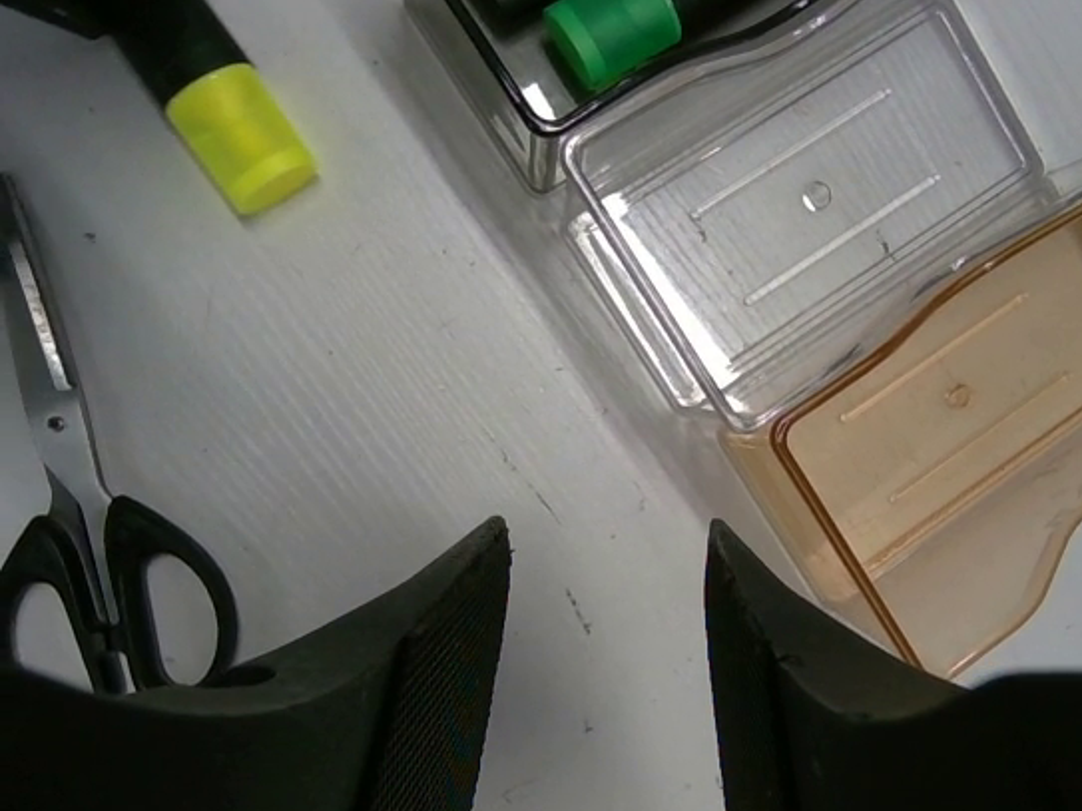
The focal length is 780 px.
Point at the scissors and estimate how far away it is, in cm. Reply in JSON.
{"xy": [90, 548], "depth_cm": 21.9}
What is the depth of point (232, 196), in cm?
21.3
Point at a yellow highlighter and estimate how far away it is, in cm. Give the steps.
Position in the image: (214, 98)
Opposite edges: (153, 95), (235, 42)
Size in pixels = sqrt((235 - 153)**2 + (95 - 42)**2) = 98 px
True size ~ 2.6 cm
Distance = focal length * true size / size in pixels = 780 * 2.6 / 98 = 20.7 cm
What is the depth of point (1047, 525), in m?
0.227
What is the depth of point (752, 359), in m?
0.250
